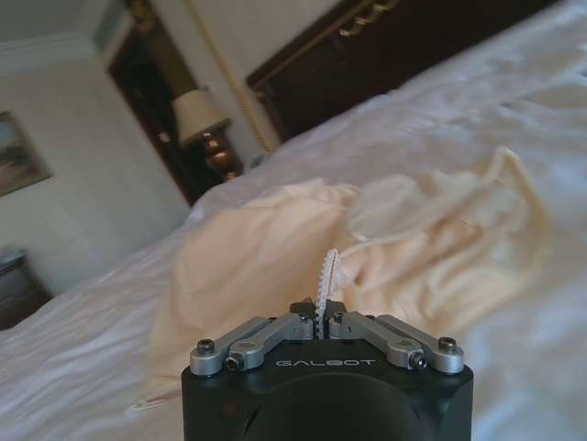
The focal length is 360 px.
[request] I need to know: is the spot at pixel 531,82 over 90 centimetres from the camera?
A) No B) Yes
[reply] A
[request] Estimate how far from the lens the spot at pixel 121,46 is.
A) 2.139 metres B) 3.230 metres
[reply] B
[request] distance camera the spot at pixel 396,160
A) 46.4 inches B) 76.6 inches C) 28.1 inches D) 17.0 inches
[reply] C
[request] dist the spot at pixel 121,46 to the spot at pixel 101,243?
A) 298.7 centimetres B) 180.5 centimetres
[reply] B
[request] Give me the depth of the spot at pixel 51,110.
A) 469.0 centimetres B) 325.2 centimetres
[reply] B
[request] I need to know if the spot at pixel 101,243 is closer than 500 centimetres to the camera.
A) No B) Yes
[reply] B
